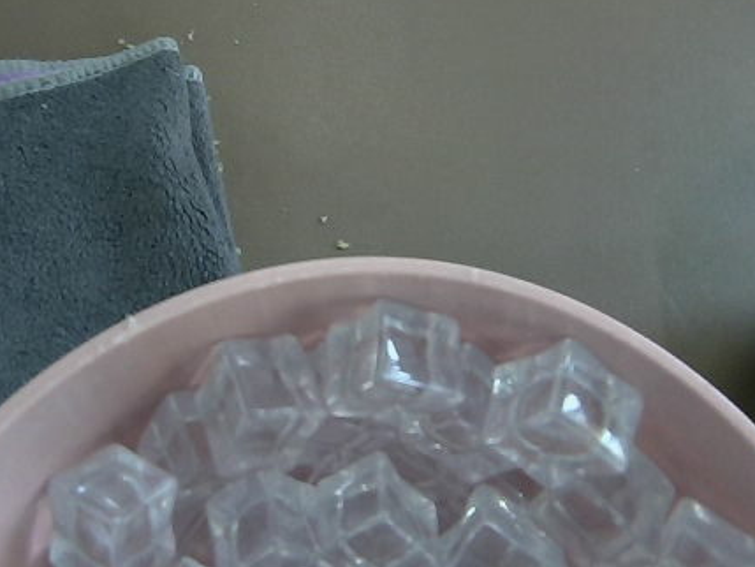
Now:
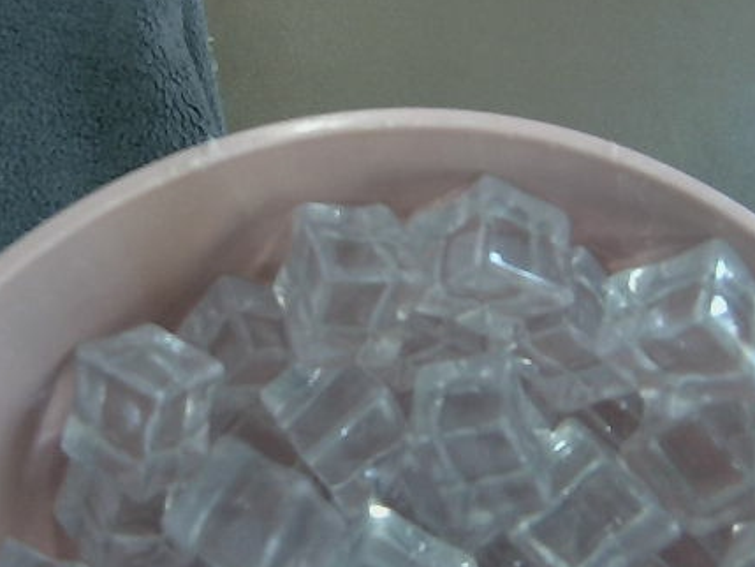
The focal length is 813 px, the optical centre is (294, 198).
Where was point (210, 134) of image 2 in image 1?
[215, 233]
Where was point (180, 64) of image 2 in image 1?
[188, 172]
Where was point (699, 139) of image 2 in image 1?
[666, 213]
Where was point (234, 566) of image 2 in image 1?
out of view
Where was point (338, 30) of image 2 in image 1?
[330, 128]
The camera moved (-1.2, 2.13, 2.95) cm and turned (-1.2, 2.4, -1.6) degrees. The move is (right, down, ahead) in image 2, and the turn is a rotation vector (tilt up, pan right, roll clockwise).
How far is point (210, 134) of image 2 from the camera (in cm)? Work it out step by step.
In image 1: (215, 233)
Lens distortion: small
With the camera's turn undone = (215, 233) rotated by (1.2, -2.4, 1.6) degrees = (180, 213)
Parallax in y = 213 - 134 = 79 px
Pixels from centre = 213 - 198 = 15 px
Depth = (focal length × move down - pixels from centre × move ahead) / parallax = (813 × 2.13 - 15 × 2.95) / 79 = (1731.69 - 44.25) / 79 = 1687.44 / 79 = 21.4 cm
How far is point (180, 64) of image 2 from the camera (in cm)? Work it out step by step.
In image 1: (188, 172)
Lens distortion: small
With the camera's turn undone = (188, 172) rotated by (1.2, -2.4, 1.6) degrees = (154, 151)
Parallax in y = 151 - 64 = 87 px
Pixels from centre = 151 - 198 = -47 px
Depth = (focal length × move down - pixels from centre × move ahead) / parallax = (813 × 2.13 - (-47) × 2.95) / 87 = (1731.69 - (-138.65)) / 87 = 1870.34 / 87 = 21.5 cm
